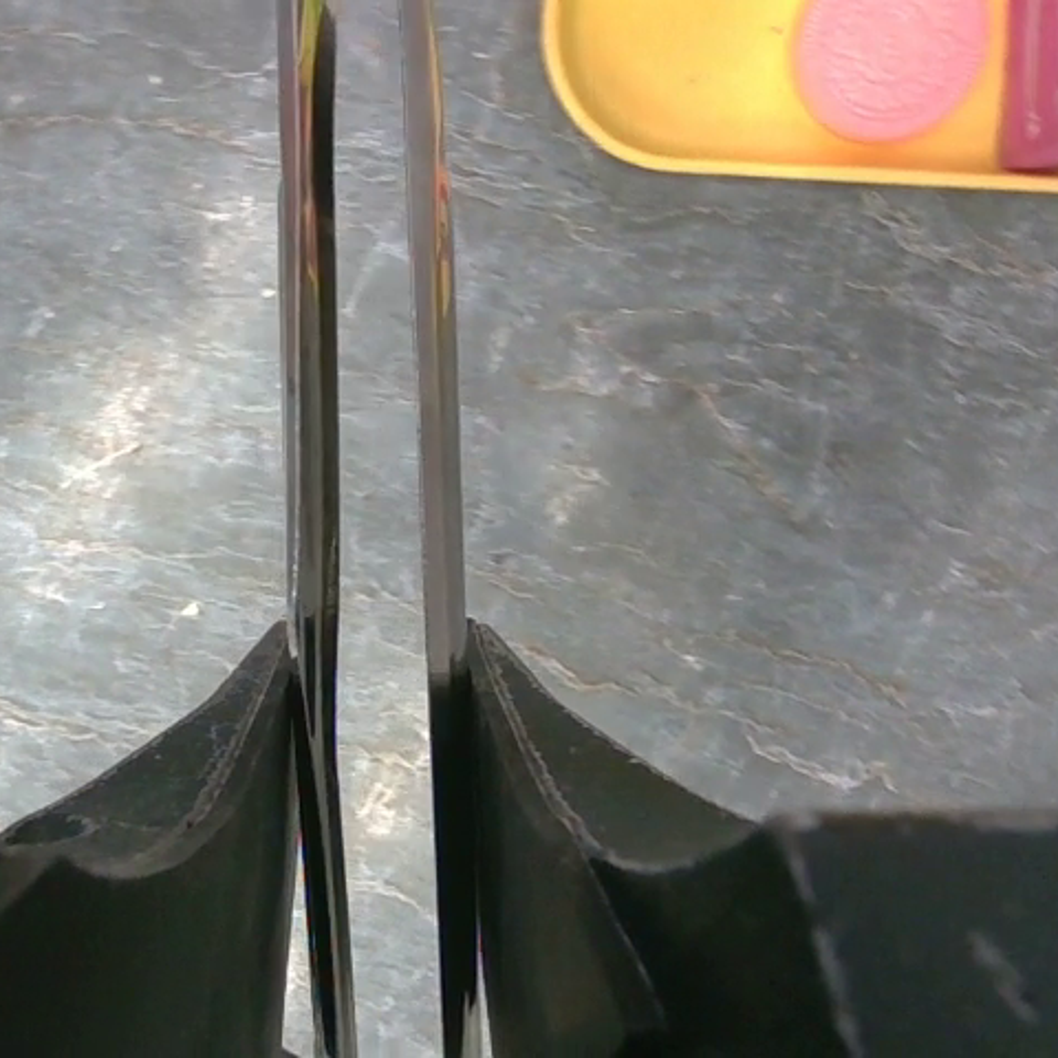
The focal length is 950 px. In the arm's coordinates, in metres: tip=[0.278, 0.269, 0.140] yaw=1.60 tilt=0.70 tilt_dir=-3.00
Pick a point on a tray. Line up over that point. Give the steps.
Tray: pixel (668, 67)
Where the gripper would land: (426, 509)
Offset right in the picture ≈ 0.062 m
Offset up in the picture ≈ 0.115 m
Picture right, in the arm's axes = (cos(yaw), sin(yaw)) = (cos(1.60), sin(1.60)) = (-0.029, 1.000)
Picture up, in the arm's axes = (-sin(yaw), cos(yaw)) = (-1.000, -0.029)
Move = offset right × picture right + offset up × picture up = 0.062 × (-0.029, 1.000) + 0.115 × (-1.000, -0.029) = (-0.117, 0.059) m
Goal = tip + move = (0.278, 0.269) + (-0.117, 0.059) = (0.161, 0.328) m
Length of the move = √((-0.117)² + 0.059²) = 0.131 m
Lined up already (within 0.02 m)? 0.131 ≥ 0.02, so no
